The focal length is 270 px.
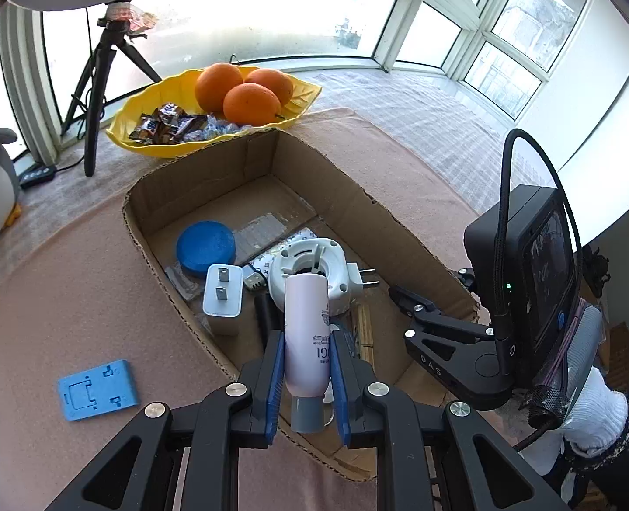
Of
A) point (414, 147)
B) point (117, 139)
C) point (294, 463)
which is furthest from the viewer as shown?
point (414, 147)

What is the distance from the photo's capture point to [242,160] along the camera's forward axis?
0.248 metres

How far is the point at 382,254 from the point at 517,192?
0.463 feet

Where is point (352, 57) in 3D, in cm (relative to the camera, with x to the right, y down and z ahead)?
(11.5, -58.4, 63.2)

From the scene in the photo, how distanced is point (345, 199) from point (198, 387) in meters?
0.199

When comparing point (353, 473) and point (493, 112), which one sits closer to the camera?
point (353, 473)

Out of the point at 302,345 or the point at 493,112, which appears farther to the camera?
the point at 493,112

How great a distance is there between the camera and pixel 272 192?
274 millimetres

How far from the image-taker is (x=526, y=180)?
1.960ft

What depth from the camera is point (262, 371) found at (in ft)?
0.285

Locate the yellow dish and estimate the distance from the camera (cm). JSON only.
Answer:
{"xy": [303, 96], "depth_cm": 36.6}

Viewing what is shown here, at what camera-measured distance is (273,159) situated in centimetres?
27.4

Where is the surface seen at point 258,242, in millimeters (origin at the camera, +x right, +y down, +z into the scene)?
(-49, -11, 234)

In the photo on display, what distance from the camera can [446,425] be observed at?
0.198 ft

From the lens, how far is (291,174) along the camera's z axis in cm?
26.9

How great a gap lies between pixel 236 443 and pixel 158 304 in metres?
0.166

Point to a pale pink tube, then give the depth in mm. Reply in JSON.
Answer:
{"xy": [306, 337], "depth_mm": 109}

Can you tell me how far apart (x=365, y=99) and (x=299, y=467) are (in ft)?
2.009

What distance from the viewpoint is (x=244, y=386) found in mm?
77

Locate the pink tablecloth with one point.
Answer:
(50, 318)
